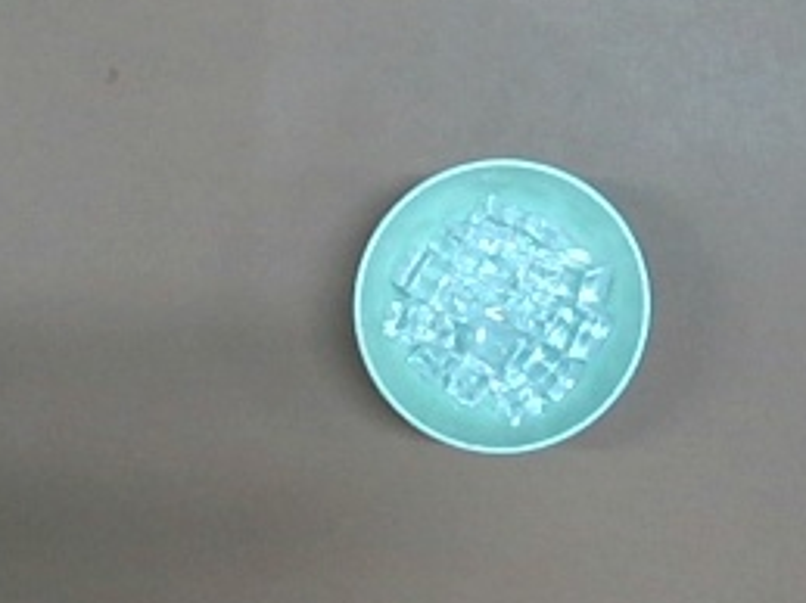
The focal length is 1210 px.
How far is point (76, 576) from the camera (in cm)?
63.3
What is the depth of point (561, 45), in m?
0.58
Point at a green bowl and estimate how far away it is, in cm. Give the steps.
Location: (524, 188)
Endpoints: (356, 306), (648, 306)
Apparent span = 648 − 356 = 292 px
Actual span ≈ 13.8 cm
Distance = focal length × actual span ÷ apparent span = 1210 × 13.8 ÷ 292 = 57.2 cm
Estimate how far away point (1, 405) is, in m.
0.62
